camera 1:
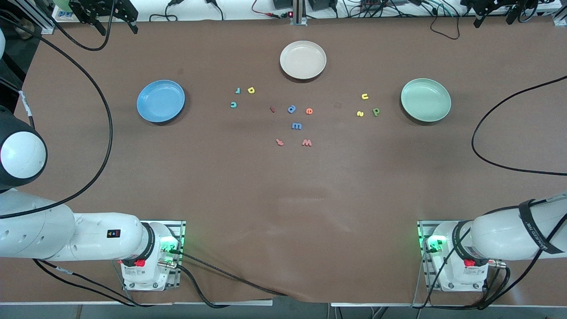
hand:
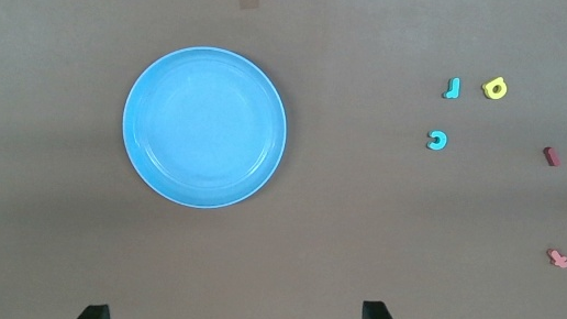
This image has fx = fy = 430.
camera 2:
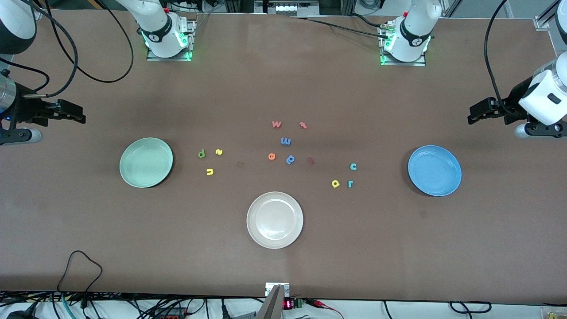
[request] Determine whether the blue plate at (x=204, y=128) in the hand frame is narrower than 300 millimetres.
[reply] yep
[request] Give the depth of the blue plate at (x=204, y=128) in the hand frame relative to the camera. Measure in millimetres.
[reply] 537 millimetres
